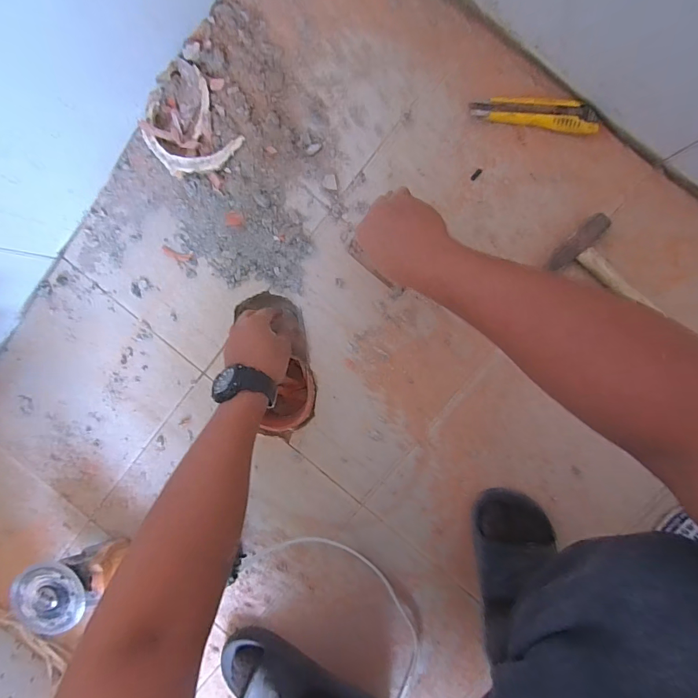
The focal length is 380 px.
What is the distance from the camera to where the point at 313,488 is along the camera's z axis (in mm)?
565

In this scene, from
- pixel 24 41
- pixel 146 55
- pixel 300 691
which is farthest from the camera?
pixel 300 691

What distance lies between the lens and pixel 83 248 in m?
0.563

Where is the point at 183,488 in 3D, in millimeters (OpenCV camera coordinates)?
(-154, 130, 351)

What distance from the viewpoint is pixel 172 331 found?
563mm

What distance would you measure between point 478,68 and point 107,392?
70.9 cm

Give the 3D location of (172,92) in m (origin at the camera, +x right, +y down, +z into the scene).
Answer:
(-0.246, -0.358, 0.526)

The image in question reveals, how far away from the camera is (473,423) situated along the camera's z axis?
0.537 m

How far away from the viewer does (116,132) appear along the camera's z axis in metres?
0.503

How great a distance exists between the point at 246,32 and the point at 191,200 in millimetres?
238

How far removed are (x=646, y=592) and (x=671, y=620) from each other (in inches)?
0.62

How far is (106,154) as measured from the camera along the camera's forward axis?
51.1 centimetres

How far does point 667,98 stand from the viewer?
438 millimetres

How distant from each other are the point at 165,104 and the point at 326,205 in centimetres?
26.3

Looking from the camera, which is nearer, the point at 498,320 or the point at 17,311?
the point at 498,320

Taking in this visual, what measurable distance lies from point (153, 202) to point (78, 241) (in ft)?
0.429

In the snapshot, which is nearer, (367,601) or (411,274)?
(411,274)

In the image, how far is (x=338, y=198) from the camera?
53.0cm

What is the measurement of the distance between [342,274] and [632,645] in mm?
456

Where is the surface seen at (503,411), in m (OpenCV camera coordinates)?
(0.216, 0.088, 0.528)

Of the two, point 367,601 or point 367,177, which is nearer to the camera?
point 367,177

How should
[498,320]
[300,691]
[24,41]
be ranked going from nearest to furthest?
[498,320], [24,41], [300,691]

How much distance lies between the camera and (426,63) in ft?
1.686
